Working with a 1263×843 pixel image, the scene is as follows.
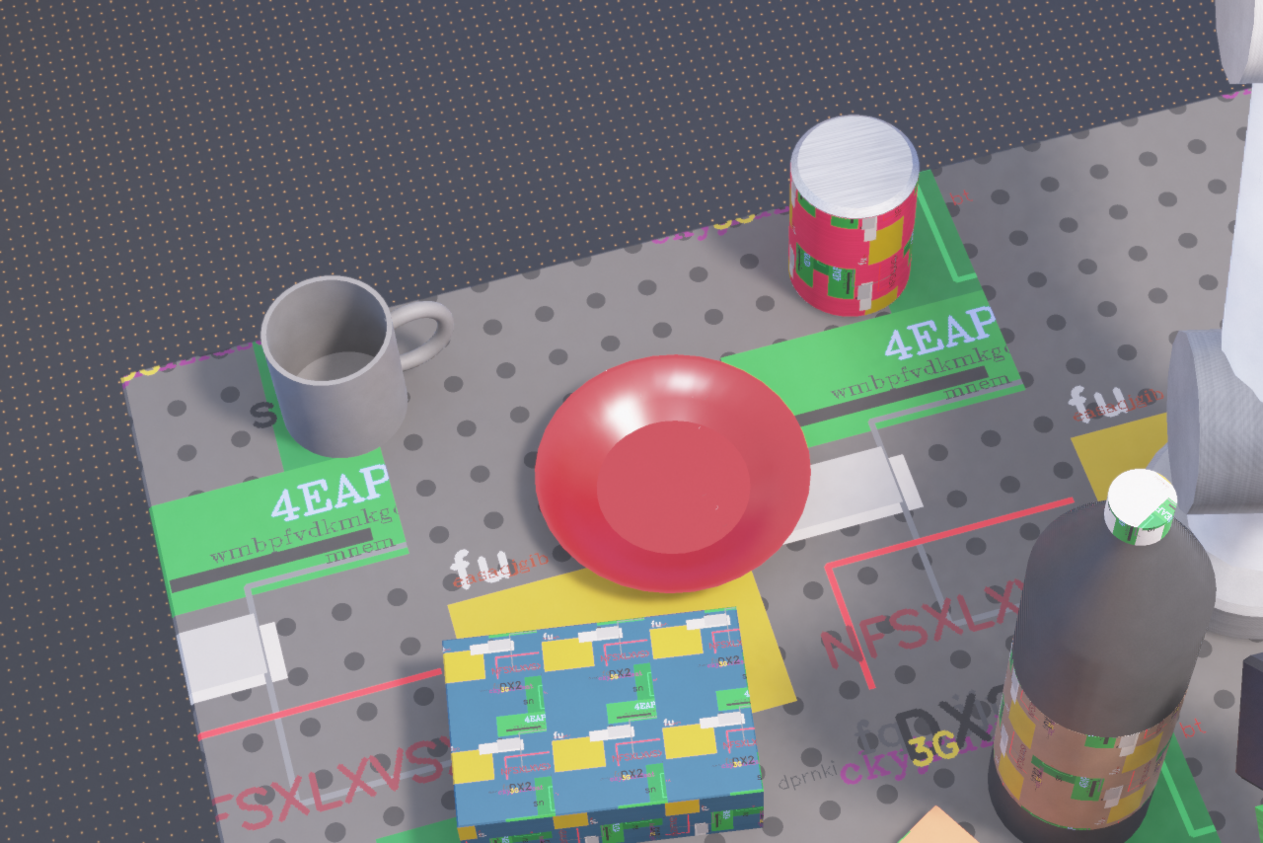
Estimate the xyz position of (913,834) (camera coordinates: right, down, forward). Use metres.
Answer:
(0.150, 0.220, 1.396)

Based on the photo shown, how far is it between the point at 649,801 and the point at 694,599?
0.507 ft

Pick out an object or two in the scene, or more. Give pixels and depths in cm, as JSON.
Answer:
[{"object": "mug", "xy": [336, 346], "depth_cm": 157.8}, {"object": "box", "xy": [604, 731], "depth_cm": 139.6}]

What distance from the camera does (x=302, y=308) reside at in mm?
1533

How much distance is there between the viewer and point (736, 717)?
1397mm

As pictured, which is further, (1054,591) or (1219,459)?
(1219,459)

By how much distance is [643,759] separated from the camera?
4.549 ft

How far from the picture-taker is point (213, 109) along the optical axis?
2.565m

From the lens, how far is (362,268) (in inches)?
96.84

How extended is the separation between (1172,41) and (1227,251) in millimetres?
1011

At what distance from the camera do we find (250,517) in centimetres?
153.0

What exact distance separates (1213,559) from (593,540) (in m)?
0.347

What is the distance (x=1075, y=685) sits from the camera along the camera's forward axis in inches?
48.55

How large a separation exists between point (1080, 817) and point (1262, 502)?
0.617 ft

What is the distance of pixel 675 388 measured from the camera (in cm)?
155.0

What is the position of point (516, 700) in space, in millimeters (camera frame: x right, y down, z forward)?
(-62, 149, 1407)

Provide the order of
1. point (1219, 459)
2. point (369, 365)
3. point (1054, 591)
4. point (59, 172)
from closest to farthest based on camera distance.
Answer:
1. point (1054, 591)
2. point (1219, 459)
3. point (369, 365)
4. point (59, 172)

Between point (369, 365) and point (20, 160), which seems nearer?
point (369, 365)
